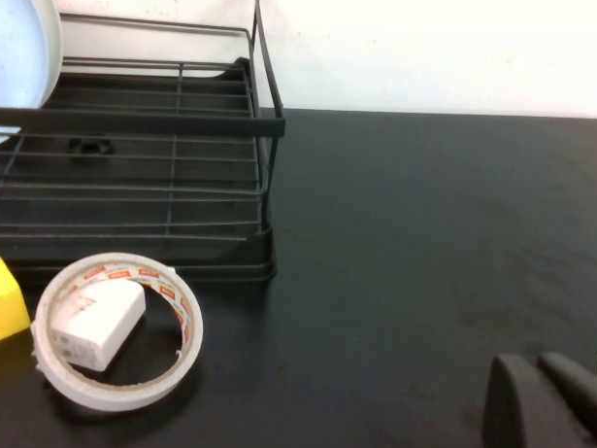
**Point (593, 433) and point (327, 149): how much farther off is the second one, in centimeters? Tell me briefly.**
Roughly 50.2 centimeters.

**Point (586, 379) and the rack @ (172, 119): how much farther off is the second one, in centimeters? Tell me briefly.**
Roughly 24.2 centimeters.

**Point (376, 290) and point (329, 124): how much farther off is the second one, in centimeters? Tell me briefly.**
Roughly 18.6 centimeters.

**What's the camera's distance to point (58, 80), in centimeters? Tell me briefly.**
Roughly 61.3 centimeters from the viewpoint.

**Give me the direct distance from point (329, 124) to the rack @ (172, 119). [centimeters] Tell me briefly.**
Straight line: 30.7 centimeters.

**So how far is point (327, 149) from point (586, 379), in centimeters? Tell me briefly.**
Best guess: 49.9 centimeters.

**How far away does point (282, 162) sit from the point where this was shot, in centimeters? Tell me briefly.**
About 55.9 centimeters from the camera.

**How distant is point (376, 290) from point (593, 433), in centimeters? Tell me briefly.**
Roughly 35.6 centimeters in a straight line.

